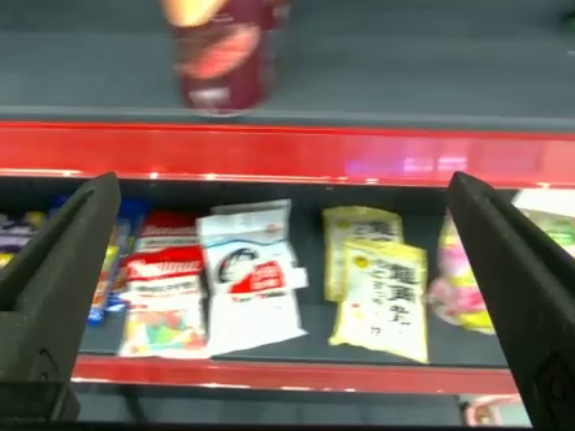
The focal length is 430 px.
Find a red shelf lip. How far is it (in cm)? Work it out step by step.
Position in the image: (176, 151)
Endpoints: (249, 180), (250, 126)
Apparent span = √((250 − 249)² + (180 − 126)²) = 54 px
Actual span ≈ 3.9 cm
Distance = focal length × actual span ÷ apparent span = 430 × 3.9 ÷ 54 = 31.1 cm
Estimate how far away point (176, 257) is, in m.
0.666
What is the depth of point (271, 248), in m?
0.667
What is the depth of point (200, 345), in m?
0.609
